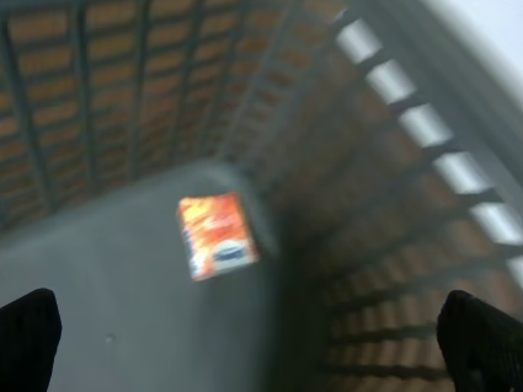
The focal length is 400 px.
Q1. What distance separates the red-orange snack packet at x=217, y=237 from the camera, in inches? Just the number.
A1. 14.3

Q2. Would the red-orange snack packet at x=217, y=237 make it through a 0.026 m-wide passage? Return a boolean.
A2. False

